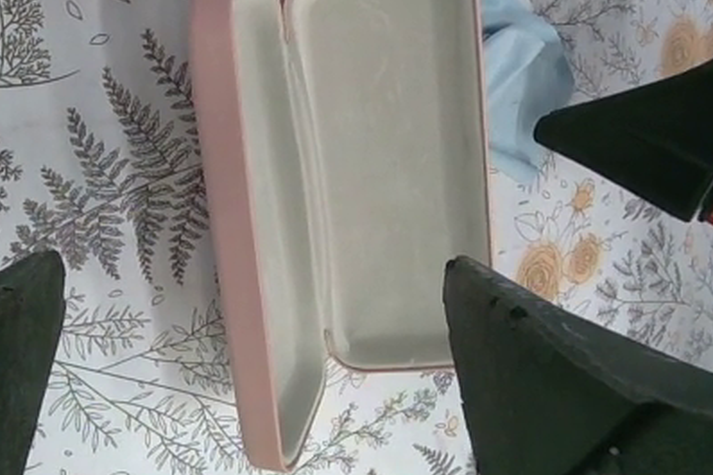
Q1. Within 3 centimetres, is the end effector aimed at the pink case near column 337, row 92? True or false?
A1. false

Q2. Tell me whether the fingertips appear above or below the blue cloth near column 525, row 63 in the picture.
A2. below

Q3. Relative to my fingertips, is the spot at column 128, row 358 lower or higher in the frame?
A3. lower

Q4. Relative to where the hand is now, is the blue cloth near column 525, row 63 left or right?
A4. right

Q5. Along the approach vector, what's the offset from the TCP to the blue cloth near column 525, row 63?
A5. 16.8 centimetres

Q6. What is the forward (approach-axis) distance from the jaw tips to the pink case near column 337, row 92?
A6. 11.4 centimetres

